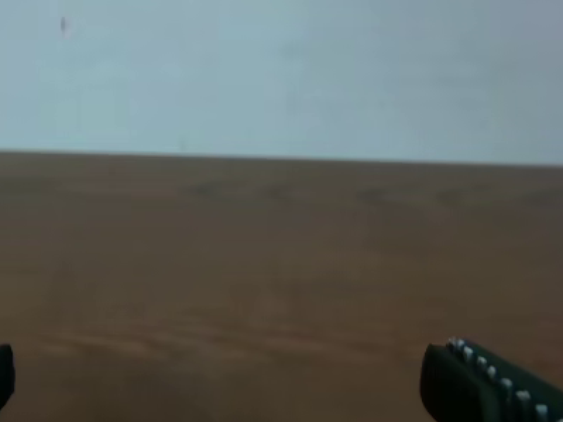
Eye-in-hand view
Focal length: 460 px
Query: From the pale wall at pixel column 261, row 48, how far is the point at column 370, row 280? I need it in cm.
Result: 31.5 centimetres
Query: I want to know how far the point at column 316, row 79 is from the point at column 425, row 243. I need it in cm.
Result: 24.7 centimetres
Query: How far is the pale wall at pixel column 261, row 48 from where the picture was taken? I need it in cm.
Result: 56.2 centimetres
